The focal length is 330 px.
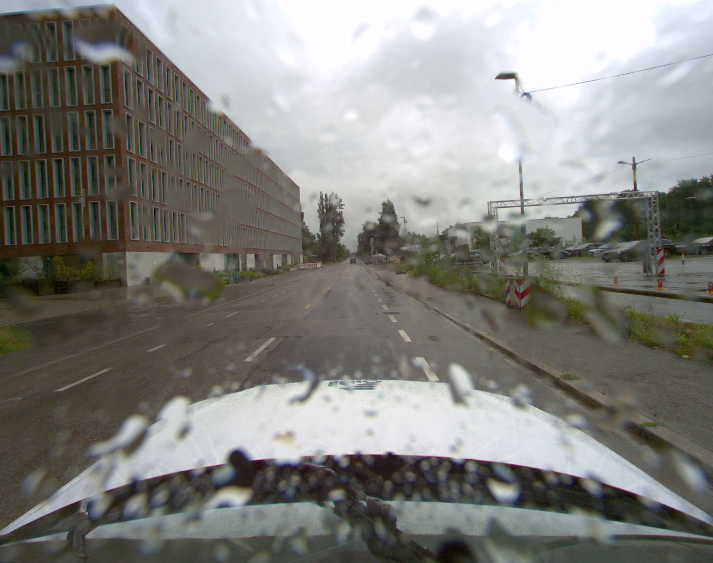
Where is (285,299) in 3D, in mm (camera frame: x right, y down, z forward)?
(-3249, 791, 14904)

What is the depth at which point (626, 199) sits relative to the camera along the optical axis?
13.5 m

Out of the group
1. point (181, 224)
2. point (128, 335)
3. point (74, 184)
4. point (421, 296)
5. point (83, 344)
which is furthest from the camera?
point (181, 224)

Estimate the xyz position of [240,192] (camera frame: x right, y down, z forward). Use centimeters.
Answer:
(-1690, -1280, 4615)

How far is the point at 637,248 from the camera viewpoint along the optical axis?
13.9 metres

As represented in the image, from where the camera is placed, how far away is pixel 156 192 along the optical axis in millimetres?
27556

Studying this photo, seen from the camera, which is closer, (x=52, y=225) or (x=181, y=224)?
(x=52, y=225)

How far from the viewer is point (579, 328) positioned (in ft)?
21.9

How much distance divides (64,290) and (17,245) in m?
9.27

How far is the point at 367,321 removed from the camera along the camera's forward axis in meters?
8.39

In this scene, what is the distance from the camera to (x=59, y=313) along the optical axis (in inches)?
504

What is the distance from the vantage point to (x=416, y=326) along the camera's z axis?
773cm

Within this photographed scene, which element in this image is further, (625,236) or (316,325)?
(625,236)

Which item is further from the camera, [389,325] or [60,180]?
[60,180]

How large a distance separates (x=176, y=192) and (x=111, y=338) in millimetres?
26944

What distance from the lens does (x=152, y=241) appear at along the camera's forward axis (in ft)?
88.8

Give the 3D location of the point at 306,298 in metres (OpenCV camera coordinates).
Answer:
(-2.25, 0.73, 14.54)

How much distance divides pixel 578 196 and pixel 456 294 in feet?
21.0

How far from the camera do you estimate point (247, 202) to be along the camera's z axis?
4886 centimetres

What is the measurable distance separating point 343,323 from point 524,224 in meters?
74.6

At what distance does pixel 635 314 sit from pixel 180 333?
9.97 m

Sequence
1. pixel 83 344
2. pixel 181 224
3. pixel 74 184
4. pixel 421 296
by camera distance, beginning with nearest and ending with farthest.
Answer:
pixel 83 344 → pixel 421 296 → pixel 74 184 → pixel 181 224

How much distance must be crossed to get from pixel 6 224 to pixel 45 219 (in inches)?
102
